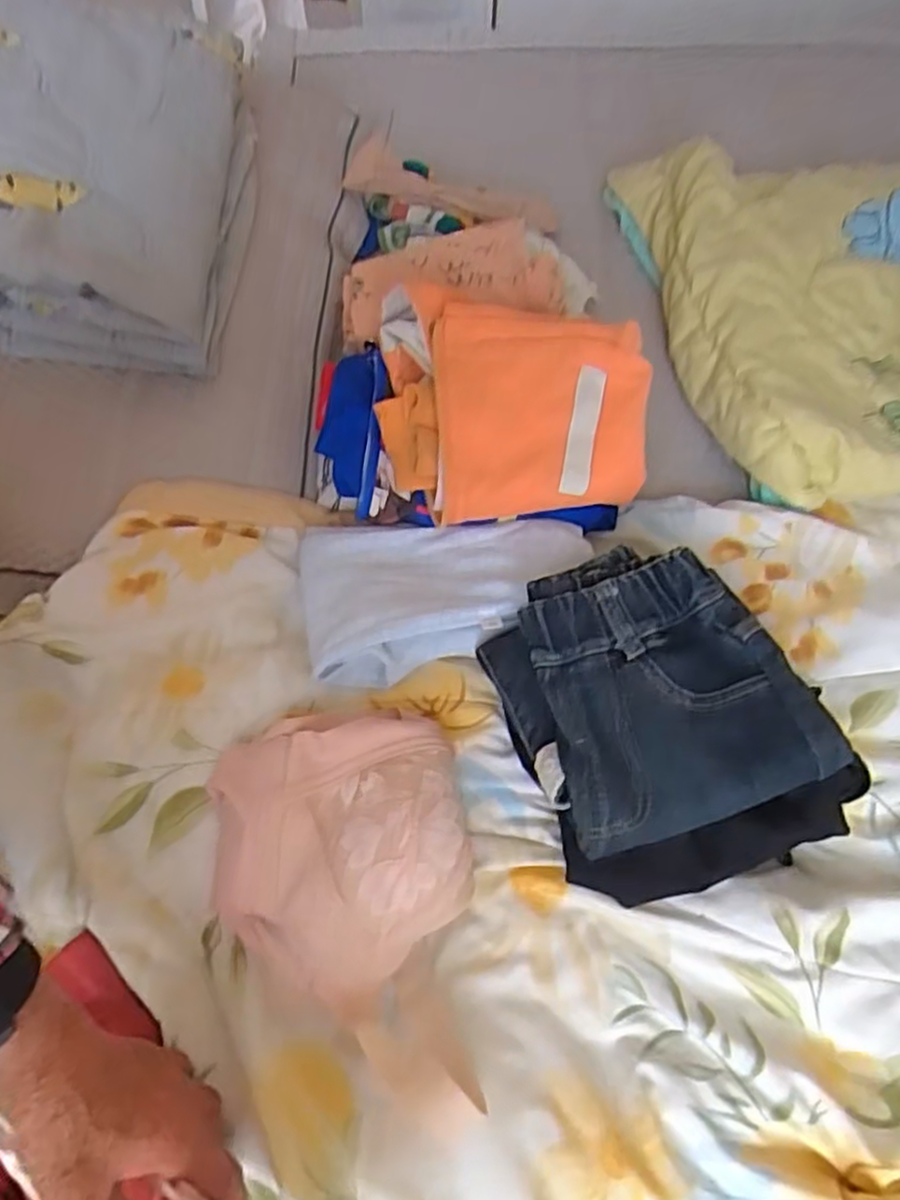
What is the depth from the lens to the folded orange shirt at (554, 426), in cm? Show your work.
Edge pixels: (507, 307), (507, 519)
Actual span across the view ≈ 16.5 cm
Apparent span = 519 − 307 = 212 px
Focal length ≈ 740 px
Depth = focal length × actual span ÷ apparent span = 740 × 16.5 ÷ 212 = 57.6 cm
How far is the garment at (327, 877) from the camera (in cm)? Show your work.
Edge pixels: (341, 713), (341, 1009)
Actual span across the view ≈ 17.9 cm
Apparent span = 1009 − 713 = 296 px
Depth = focal length × actual span ÷ apparent span = 740 × 17.9 ÷ 296 = 44.7 cm
